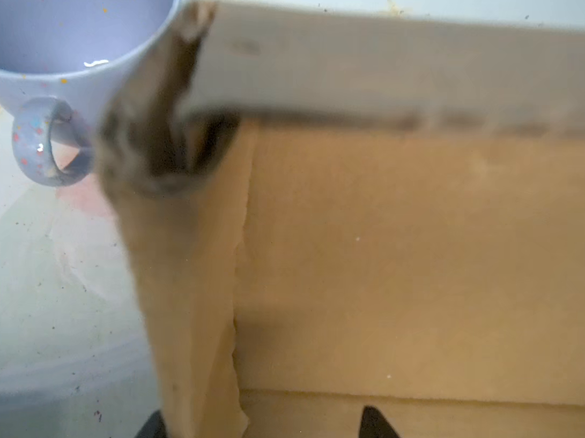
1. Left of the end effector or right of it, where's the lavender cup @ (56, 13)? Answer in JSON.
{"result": "left"}
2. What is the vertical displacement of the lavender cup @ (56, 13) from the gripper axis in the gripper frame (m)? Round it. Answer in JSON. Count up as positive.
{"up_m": 0.09}
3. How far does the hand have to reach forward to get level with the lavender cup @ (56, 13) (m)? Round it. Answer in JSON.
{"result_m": 0.21}
